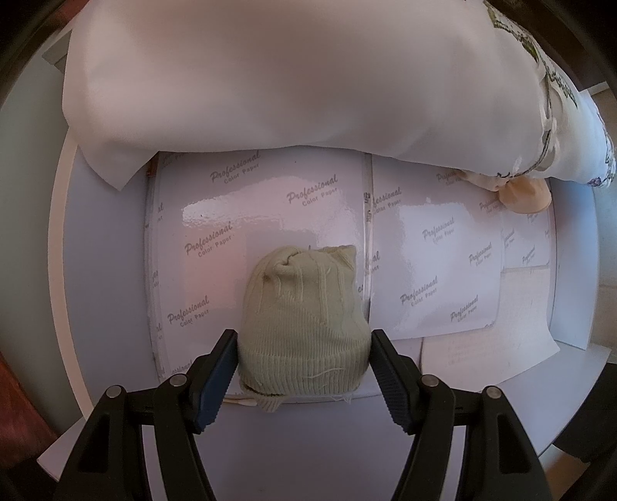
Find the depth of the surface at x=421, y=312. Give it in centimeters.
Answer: About 13.9 cm.
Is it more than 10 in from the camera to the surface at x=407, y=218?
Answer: No.
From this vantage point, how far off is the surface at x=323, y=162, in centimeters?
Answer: About 13.1 cm.
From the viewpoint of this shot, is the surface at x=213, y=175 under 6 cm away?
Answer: No.
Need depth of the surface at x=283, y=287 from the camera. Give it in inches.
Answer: About 4.1 in.
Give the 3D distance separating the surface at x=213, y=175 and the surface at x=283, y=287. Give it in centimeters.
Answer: About 8.1 cm.
